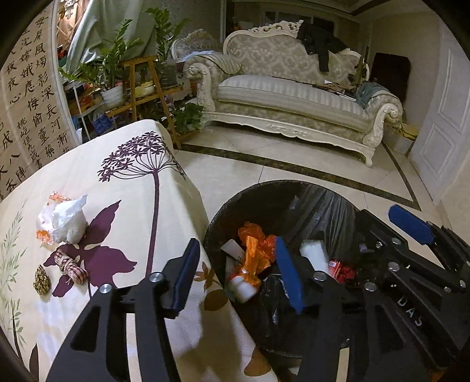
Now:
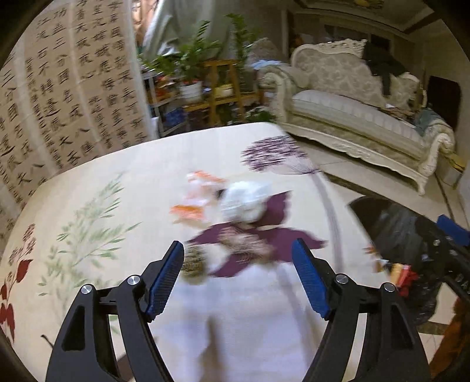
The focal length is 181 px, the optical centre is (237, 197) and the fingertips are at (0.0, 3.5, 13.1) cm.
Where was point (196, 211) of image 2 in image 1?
[47, 234]
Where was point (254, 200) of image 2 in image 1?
[65, 221]
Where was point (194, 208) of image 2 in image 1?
[45, 232]
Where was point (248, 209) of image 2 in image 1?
[66, 231]
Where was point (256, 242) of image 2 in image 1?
[69, 265]
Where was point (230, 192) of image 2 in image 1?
[53, 215]
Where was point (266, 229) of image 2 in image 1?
[90, 248]
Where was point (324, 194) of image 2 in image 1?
[156, 198]
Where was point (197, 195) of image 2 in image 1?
[48, 219]
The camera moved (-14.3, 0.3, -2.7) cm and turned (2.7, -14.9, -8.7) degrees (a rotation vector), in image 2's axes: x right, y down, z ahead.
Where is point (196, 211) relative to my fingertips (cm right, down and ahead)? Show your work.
In image 1: (47, 234)
Lens distortion: too large to triangulate
Estimated depth ~ 19.3 cm
Right of the camera = (x - centre x) * depth / focal length = (196 - 237) * 19.3 / 181 = -4.4 cm
Down from the camera = (y - centre y) * depth / focal length = (211 - 197) * 19.3 / 181 = 1.5 cm
From the fingertips = (right, down, depth) - fingertips = (-4.4, 1.5, 19.3) - (0.0, 3.5, 13.1) = (-4.4, -2.0, 6.2) cm
Between the fingers? no
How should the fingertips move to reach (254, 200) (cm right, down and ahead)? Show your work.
In image 1: (65, 221)
Lens distortion: too large to triangulate
Estimated depth ~ 17.0 cm
Right of the camera = (x - centre x) * depth / focal length = (254 - 237) * 17.0 / 181 = 1.6 cm
Down from the camera = (y - centre y) * depth / focal length = (200 - 197) * 17.0 / 181 = 0.3 cm
From the fingertips = (right, down, depth) - fingertips = (1.6, 0.3, 17.0) - (0.0, 3.5, 13.1) = (1.6, -3.2, 3.9) cm
Between the fingers? no
